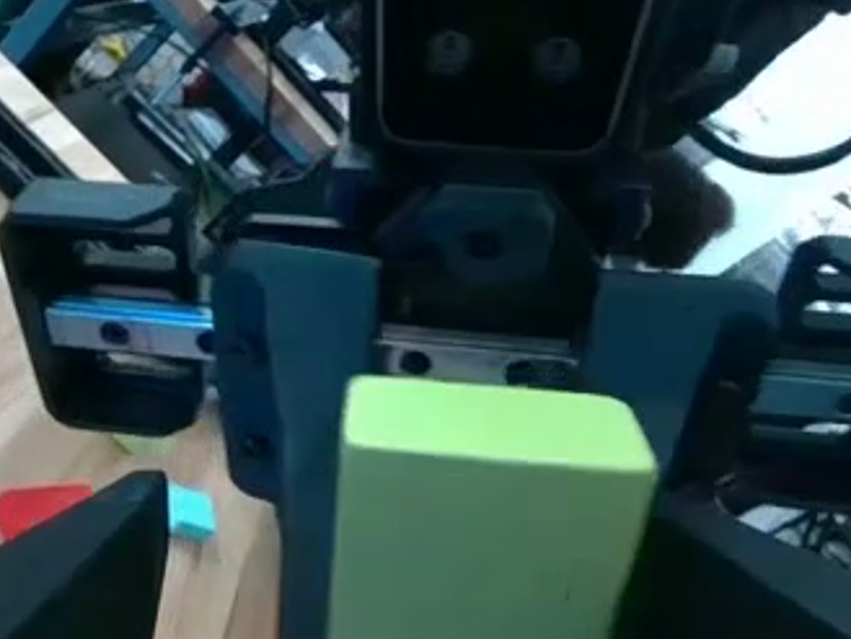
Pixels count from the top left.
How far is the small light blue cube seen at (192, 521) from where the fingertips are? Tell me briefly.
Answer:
About 45.0 cm straight-line.
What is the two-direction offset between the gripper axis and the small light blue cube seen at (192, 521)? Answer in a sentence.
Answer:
It's 9.8 cm left and 22.1 cm down in the gripper's frame.
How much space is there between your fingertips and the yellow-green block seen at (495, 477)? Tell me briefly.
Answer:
About 2.4 cm.
